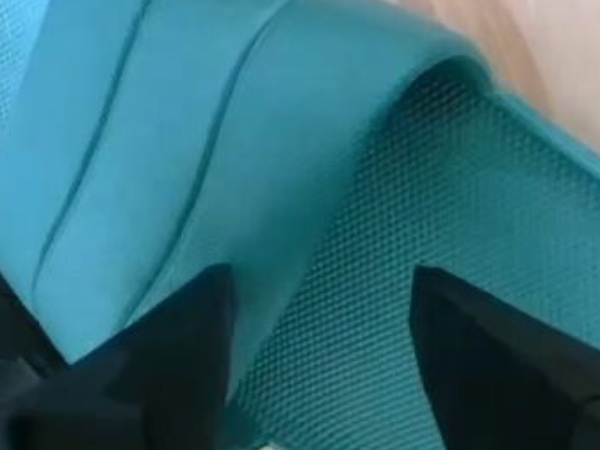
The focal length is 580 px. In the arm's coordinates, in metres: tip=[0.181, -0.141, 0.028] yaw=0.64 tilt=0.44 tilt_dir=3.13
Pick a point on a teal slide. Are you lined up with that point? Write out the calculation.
Teal slide: at (225, 116)
Spot straight below the gripper: (347, 272)
Gap right in the image ≈ -0.016 m
Gap up in the image ≈ 0.033 m
Image right, in the arm's axes = (cos(yaw), sin(yaw)) = (cos(0.64), sin(0.64)) = (0.802, 0.597)
Image up, in the arm's axes = (-sin(yaw), cos(yaw)) = (-0.597, 0.802)
Move = gap right × image right + gap up × image up = -0.016 × (0.802, 0.597) + 0.033 × (-0.597, 0.802) = (-0.033, 0.017) m
Goal = tip + move = (0.181, -0.141) + (-0.033, 0.017) = (0.148, -0.124) m
Distance to move = √((-0.033)² + 0.017²) = 0.037 m
Lined up (within 0.02 m)? 0.037 ≥ 0.02, so no
